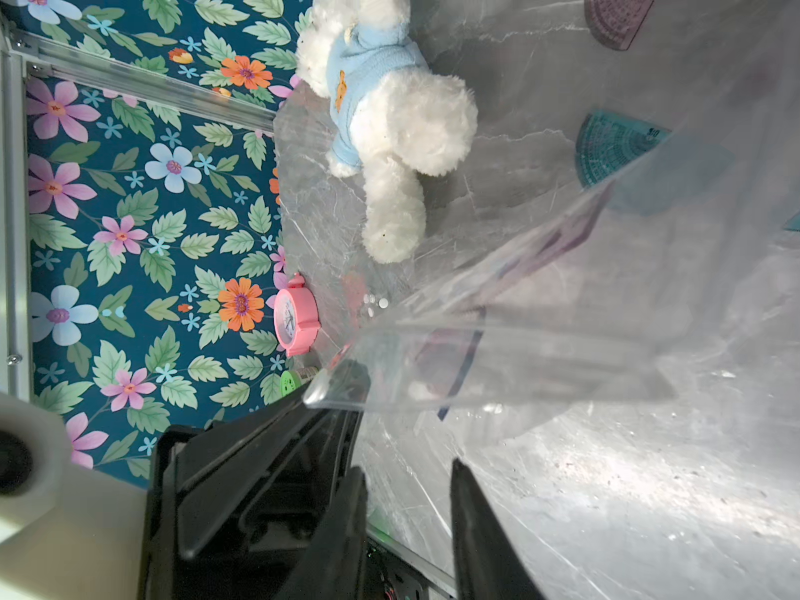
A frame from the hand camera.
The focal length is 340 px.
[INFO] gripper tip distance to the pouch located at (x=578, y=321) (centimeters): 23.5
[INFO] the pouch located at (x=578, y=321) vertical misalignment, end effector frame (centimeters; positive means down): 5.6
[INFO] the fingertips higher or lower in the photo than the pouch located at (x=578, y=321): lower
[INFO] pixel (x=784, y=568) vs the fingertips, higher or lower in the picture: lower
